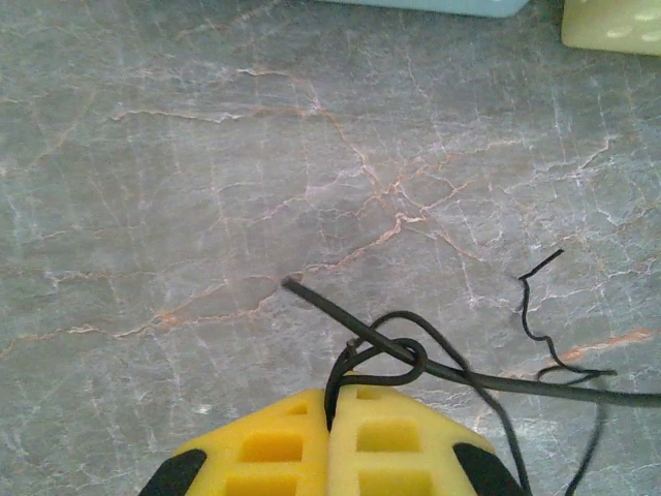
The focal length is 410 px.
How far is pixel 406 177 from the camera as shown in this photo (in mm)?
193

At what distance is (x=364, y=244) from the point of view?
0.641ft

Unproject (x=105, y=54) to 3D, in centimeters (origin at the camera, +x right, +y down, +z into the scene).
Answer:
(-10.4, -9.2, 19.0)

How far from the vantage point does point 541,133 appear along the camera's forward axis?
0.192 m

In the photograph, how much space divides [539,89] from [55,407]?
28.3 cm

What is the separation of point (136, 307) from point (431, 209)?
15.1 cm

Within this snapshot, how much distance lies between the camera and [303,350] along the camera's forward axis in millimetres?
199

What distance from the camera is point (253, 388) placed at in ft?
0.657

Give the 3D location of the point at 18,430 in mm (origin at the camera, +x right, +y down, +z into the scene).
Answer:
(-154, 91, 202)

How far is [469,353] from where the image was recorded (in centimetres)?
19.9

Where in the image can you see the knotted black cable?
(465, 374)

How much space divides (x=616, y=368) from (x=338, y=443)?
0.646 ft

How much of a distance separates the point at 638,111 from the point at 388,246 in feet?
0.441

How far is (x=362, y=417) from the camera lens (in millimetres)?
73

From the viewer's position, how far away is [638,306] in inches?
7.74
